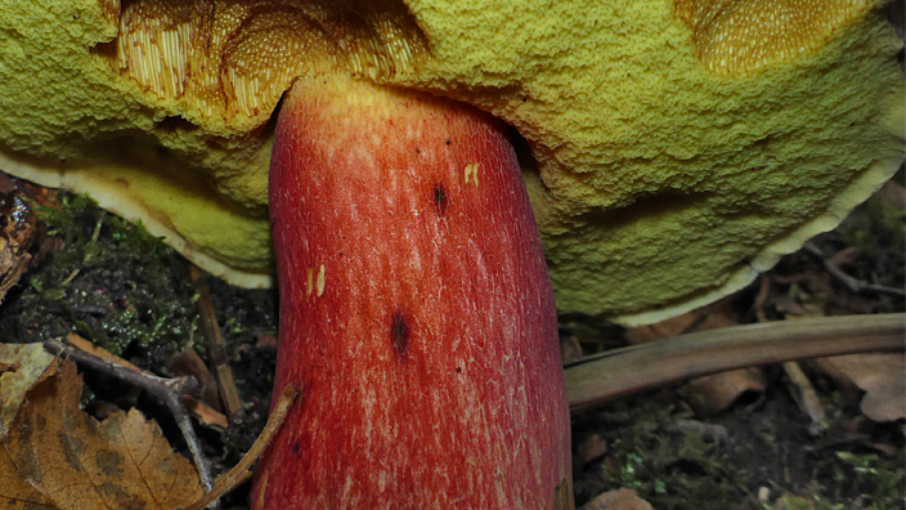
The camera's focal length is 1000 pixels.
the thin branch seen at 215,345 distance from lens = 162 mm
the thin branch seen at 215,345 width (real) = 3 mm
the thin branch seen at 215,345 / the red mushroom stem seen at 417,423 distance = 52 mm
